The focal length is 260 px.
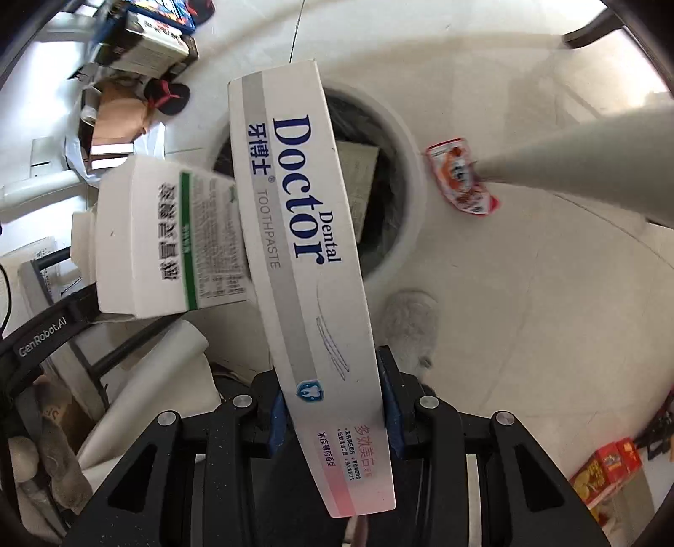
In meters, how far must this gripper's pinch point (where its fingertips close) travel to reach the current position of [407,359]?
0.381

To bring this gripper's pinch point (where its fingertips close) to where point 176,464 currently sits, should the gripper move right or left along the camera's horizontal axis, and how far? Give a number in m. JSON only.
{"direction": "left", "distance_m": 0.045}

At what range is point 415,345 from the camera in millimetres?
466

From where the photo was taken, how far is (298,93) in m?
0.068

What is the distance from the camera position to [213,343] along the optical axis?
0.694 metres

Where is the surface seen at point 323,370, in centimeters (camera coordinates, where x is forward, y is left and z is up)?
(8.2, 0.3, -2.8)

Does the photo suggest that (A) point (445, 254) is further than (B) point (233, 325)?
No

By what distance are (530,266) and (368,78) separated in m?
0.478

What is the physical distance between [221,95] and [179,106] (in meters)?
0.147

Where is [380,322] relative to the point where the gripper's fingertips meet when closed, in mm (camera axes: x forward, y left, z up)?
(396, -95, -38)

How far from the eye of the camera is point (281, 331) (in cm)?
7.9

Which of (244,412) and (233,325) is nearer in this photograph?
(244,412)

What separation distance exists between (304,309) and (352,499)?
0.314ft

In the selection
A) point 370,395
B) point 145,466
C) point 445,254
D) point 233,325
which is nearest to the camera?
point 145,466

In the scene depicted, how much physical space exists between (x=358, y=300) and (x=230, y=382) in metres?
0.744

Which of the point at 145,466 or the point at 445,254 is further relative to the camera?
the point at 445,254

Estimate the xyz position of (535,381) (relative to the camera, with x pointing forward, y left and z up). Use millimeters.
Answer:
(463, -496, -233)

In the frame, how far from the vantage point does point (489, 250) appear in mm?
418

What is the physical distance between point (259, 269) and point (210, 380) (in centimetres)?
60.4

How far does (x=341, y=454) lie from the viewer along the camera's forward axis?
0.087 meters

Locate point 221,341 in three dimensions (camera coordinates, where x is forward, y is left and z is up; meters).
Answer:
(0.681, 0.320, -0.158)

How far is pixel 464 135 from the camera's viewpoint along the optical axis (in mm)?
368

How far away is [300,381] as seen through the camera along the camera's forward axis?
82 millimetres

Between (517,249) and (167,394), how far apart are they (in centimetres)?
79.8

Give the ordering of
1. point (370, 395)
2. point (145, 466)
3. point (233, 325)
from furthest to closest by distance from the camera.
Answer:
point (233, 325), point (370, 395), point (145, 466)

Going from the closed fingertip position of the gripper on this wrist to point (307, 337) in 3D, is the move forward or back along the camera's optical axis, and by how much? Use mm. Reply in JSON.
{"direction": "back", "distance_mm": 49}

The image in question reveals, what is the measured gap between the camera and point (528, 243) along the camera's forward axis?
0.388 metres
